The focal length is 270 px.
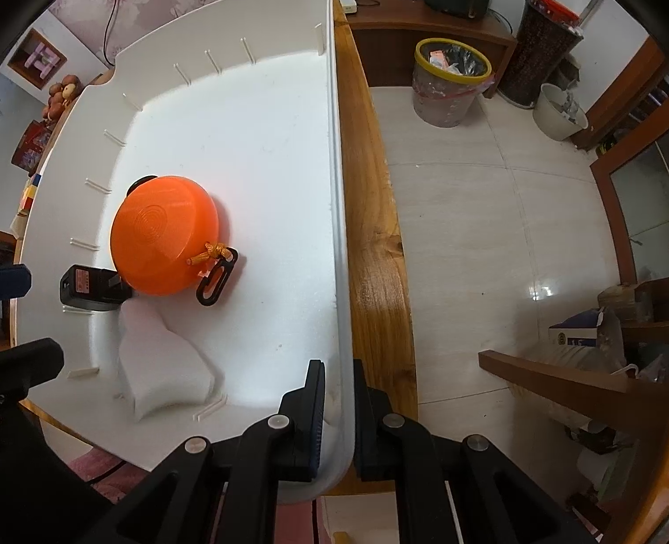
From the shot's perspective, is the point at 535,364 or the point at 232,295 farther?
the point at 535,364

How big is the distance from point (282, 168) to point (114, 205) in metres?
0.175

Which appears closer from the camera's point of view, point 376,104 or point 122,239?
point 122,239

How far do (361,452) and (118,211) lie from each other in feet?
0.612

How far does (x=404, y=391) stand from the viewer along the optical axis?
0.142 metres

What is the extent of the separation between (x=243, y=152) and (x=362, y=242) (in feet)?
0.371

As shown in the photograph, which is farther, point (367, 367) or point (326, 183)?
point (326, 183)

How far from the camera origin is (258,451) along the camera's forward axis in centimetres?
6.0

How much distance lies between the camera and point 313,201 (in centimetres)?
16.8

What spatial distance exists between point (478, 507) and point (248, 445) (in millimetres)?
64

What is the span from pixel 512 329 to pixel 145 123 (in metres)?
1.026

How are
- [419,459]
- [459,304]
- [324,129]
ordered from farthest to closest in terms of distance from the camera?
[459,304]
[324,129]
[419,459]

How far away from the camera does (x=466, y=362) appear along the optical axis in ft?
2.479

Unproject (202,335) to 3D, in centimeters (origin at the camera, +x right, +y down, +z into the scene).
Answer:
(-8.6, 4.0, 15.9)

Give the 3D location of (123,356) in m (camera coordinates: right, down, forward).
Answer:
(-0.128, 0.047, 0.122)

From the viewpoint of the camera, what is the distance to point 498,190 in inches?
33.05

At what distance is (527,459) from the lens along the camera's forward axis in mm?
647

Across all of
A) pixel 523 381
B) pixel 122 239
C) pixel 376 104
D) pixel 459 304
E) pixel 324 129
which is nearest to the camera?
pixel 122 239

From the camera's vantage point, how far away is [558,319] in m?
0.734

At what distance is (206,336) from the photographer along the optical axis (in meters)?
0.159

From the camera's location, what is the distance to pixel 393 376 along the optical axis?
144 mm

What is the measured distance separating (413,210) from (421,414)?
660 millimetres

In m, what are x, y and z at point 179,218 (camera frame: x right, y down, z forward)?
(-0.088, -0.032, 0.136)
